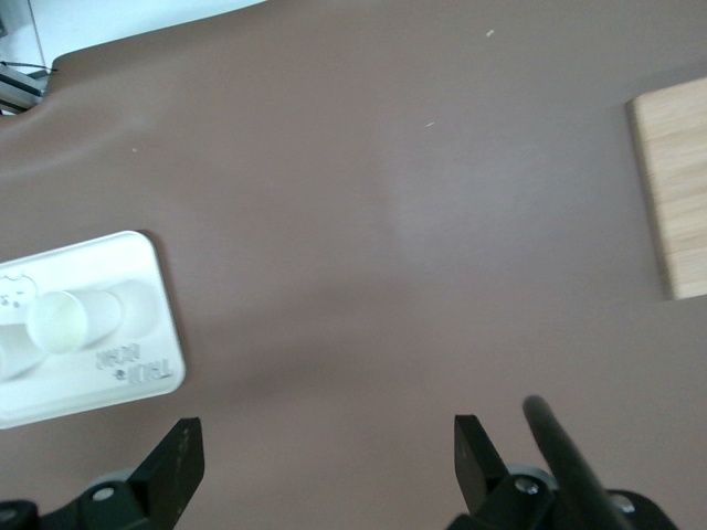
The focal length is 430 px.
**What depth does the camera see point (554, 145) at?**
50.5 cm.

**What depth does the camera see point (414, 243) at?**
52.8 cm.

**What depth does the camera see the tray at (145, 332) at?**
56.8 cm.

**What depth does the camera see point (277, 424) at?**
55.9 cm.

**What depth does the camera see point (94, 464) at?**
59.0 cm.

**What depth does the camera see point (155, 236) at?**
55.9 cm.

